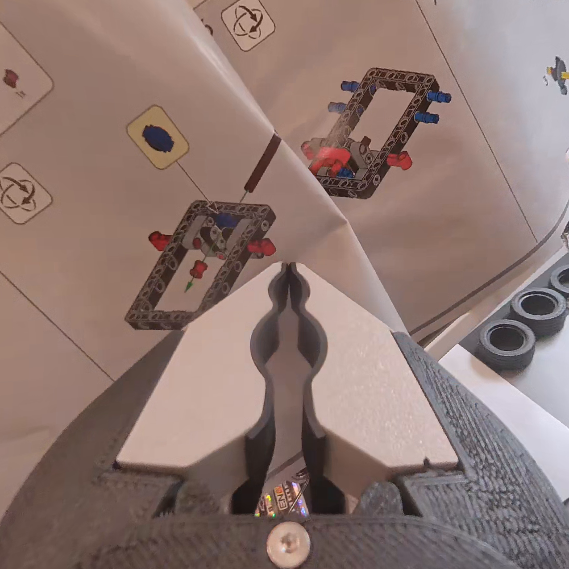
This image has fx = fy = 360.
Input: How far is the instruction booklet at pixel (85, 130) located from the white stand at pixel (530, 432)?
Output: 34.0 cm
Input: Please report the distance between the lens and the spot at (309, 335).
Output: 10.2 cm
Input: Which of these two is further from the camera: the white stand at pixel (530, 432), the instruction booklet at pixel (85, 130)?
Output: the white stand
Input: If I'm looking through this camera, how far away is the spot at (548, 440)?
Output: 26.2 cm
